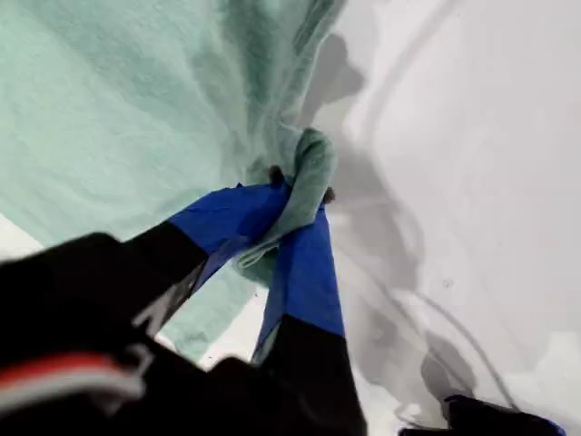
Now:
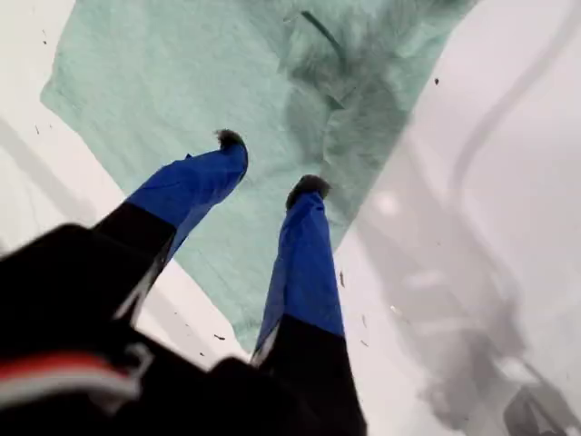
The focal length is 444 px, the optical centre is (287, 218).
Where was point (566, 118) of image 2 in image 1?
[372, 115]
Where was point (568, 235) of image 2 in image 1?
[404, 209]
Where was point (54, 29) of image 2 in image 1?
out of view
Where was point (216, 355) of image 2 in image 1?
hidden
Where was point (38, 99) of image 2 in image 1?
out of view
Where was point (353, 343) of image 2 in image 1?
hidden
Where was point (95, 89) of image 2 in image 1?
out of view
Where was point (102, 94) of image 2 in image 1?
out of view
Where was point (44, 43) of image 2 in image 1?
out of view
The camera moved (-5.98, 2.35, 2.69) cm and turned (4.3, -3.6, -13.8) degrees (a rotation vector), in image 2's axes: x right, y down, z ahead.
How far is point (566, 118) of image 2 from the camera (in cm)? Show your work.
Same point in image 1: (372, 115)
Lens distortion: small
Without the rotation = (372, 115) rotated by (-4.3, 3.6, 13.8) degrees = (418, 174)
Shift in x = 418 - 566 = -148 px
Pixels from centre = 418 - 287 = 131 px
Depth = (focal length × move right - pixels from centre × move ahead) / shift = (444 × (-5.98) - 131 × 2.69) / (-148) = (-2655.12 - 352.39) / (-148) = -3007.51 / (-148) = 20.3 cm
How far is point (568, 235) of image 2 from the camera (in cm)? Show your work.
Same point in image 1: (404, 209)
Lens distortion: small
Without the rotation = (404, 209) rotated by (-4.3, 3.6, 13.8) degrees = (429, 274)
Shift in x = 429 - 568 = -139 px
Pixels from centre = 429 - 287 = 142 px
Depth = (focal length × move right - pixels from centre × move ahead) / shift = (444 × (-5.98) - 142 × 2.69) / (-139) = (-2655.12 - 381.98) / (-139) = -3037.1 / (-139) = 21.8 cm
